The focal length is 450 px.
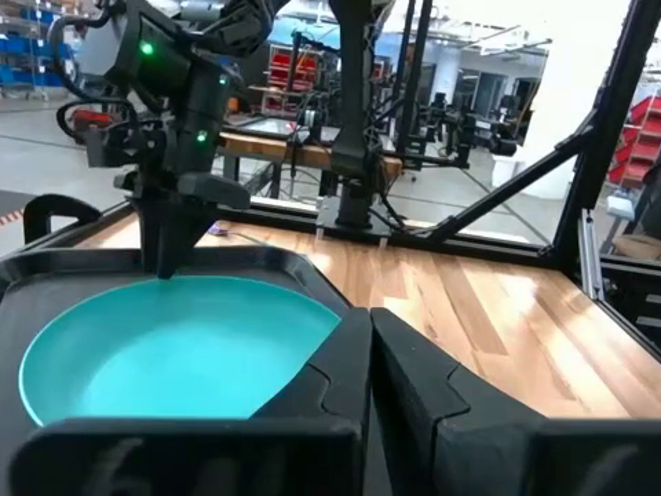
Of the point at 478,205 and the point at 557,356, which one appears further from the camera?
the point at 478,205

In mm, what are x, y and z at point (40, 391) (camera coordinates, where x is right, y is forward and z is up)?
(-198, 302, -98)

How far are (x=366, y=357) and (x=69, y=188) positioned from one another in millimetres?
4122

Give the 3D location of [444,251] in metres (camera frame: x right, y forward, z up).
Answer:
(0.194, 0.762, -0.006)

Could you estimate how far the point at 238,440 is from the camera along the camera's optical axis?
0.035m

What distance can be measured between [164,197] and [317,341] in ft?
0.651

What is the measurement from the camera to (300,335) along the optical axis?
1.431 ft

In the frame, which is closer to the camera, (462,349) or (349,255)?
(462,349)

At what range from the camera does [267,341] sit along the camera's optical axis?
1.405ft

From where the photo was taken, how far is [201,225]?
0.438 meters

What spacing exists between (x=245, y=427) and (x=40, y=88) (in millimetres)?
6389

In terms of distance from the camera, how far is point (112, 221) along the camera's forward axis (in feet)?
2.185

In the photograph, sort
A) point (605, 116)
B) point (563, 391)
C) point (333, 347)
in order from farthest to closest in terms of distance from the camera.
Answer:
point (605, 116) > point (563, 391) > point (333, 347)

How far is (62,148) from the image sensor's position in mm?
4788

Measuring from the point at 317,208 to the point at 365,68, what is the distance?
29.1 centimetres

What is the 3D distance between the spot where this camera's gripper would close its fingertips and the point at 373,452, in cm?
24.3

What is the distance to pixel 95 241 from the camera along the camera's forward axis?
0.596 m

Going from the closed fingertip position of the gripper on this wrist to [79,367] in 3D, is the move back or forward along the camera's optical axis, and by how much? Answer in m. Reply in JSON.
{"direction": "forward", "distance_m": 0.232}

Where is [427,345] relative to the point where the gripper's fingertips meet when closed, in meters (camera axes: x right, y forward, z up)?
(0.008, -0.027, 0.002)

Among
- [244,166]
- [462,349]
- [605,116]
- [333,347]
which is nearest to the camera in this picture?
[333,347]

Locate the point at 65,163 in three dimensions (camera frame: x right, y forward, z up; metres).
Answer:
(-2.531, 4.243, 0.809)

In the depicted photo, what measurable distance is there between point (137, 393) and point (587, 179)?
708mm

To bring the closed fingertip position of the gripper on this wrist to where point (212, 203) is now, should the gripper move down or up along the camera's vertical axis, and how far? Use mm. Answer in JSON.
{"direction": "up", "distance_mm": 63}

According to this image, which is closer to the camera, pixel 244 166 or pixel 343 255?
pixel 343 255

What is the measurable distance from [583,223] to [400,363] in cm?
75.4

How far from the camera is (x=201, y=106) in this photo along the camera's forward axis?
0.413 meters

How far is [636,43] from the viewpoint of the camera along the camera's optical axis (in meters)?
0.641
